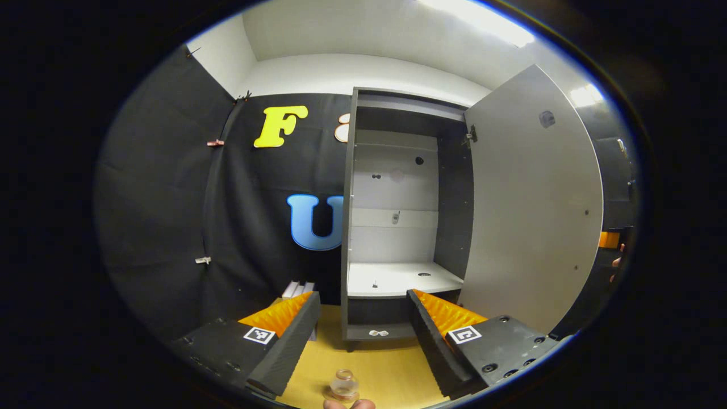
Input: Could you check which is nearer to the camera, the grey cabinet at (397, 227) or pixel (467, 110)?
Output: Pixel (467, 110)
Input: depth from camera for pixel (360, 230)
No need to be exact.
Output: Approx. 68 centimeters
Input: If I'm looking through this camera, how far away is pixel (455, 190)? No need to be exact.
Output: Approx. 57 centimeters
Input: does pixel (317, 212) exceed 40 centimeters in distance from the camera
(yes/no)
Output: Yes
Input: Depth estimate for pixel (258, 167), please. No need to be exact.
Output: Approx. 81 centimeters
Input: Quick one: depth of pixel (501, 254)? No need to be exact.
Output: Approx. 31 centimeters
